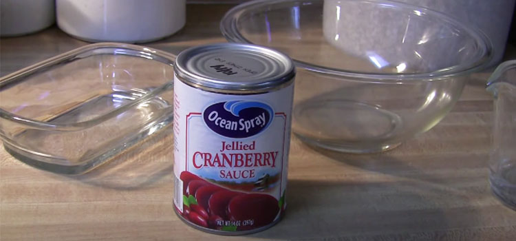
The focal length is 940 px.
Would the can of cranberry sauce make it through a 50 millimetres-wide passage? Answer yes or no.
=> No.
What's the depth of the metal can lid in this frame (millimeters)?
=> It's about 610 millimetres away.
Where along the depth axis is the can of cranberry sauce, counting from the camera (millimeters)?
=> Looks like 602 millimetres.
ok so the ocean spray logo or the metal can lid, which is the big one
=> The metal can lid is bigger in reality.
